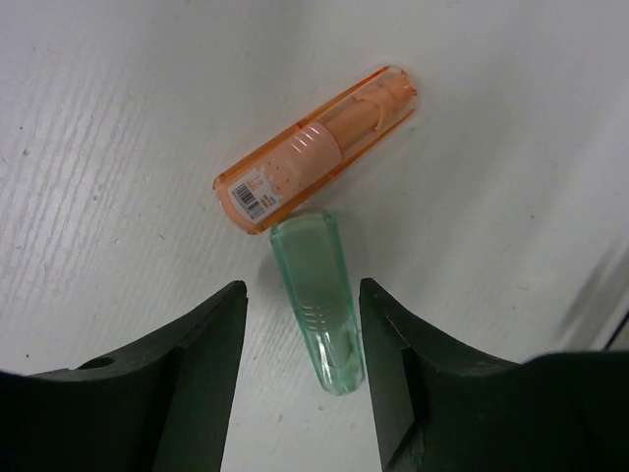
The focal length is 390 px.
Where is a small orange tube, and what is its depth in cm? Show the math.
Position in the image: (260, 189)
Edge pixels: (227, 213), (412, 84)
Size in pixels = √((412 - 227)² + (213 - 84)²) = 226 px
Actual size ≈ 8.3 cm
Depth = focal length · actual size / size in pixels = 390 · 8.3 / 226 = 14.3 cm
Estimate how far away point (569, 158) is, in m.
0.163
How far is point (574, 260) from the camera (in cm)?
17.6
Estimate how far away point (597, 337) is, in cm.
18.9
